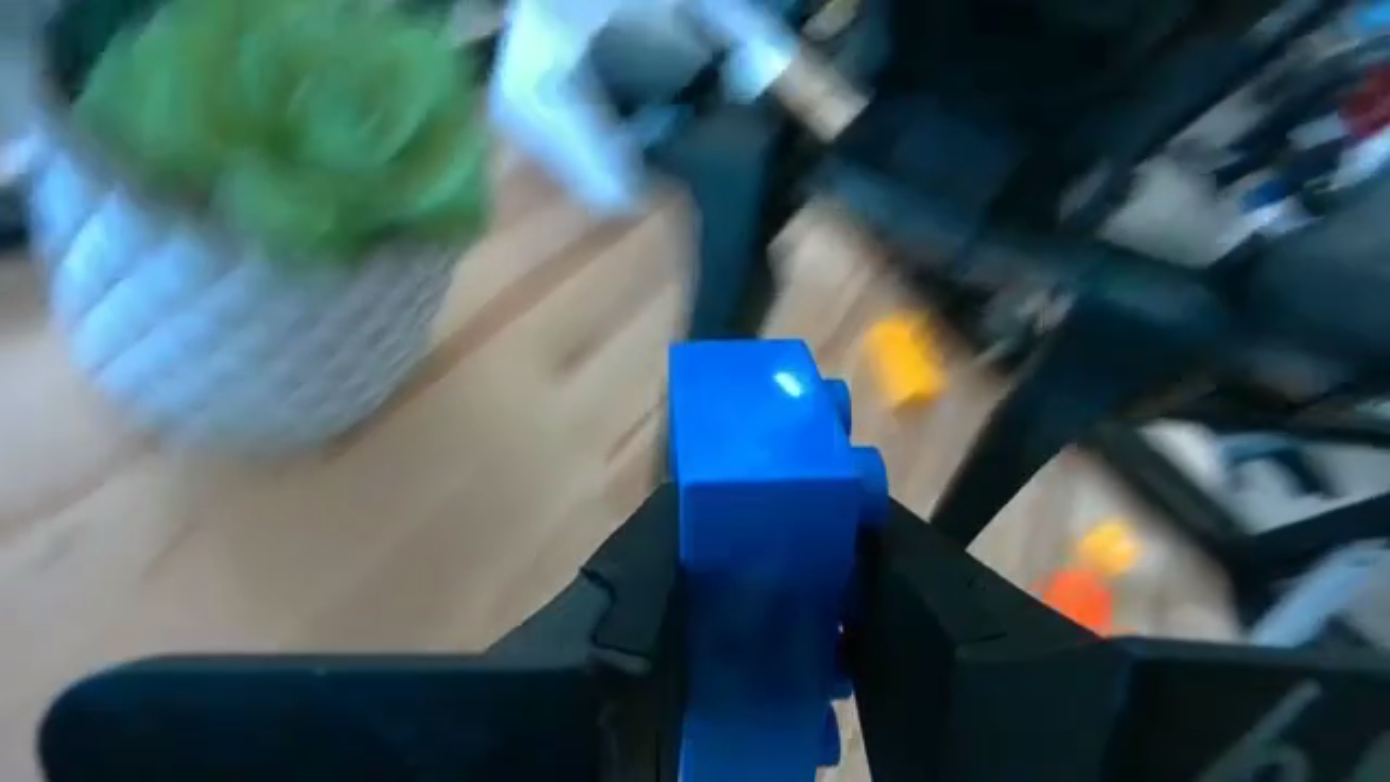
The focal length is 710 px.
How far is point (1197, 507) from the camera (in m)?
0.633
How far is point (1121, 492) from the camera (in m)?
0.618
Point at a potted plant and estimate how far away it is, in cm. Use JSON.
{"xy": [257, 187], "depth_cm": 17.5}
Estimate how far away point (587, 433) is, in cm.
36.7
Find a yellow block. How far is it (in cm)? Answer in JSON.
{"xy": [908, 366], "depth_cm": 52.0}
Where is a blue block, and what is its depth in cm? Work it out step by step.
Pixel: (778, 487)
Opposite edges: (683, 564), (852, 558)
Span in pixels = √((852 - 683)² + (564 - 558)²) = 169 px
Real span ≈ 2.0 cm
Depth = focal length × real span / span in pixels = 710 × 2.0 / 169 = 8.4 cm
